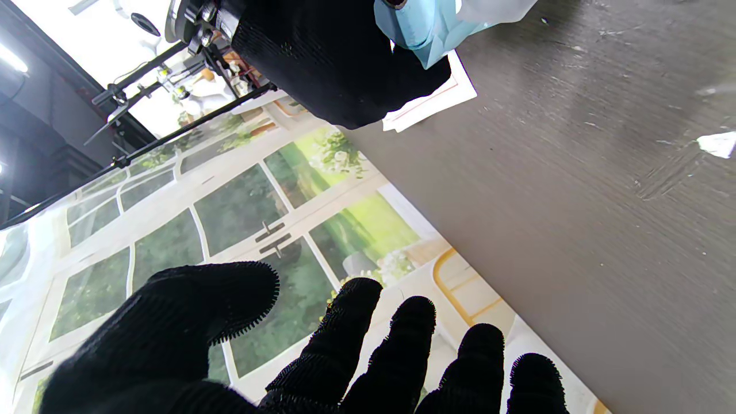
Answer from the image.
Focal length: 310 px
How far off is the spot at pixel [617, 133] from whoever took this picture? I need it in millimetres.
172 millimeters
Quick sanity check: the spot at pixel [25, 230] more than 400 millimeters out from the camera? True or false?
true
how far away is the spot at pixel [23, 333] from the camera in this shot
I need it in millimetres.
687 millimeters
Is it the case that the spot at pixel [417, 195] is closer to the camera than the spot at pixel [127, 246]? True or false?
true
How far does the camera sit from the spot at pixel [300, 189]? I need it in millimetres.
729 millimeters
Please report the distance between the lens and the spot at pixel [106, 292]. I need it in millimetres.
704 millimeters
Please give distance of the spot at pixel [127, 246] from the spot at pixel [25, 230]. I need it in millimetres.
471 millimeters
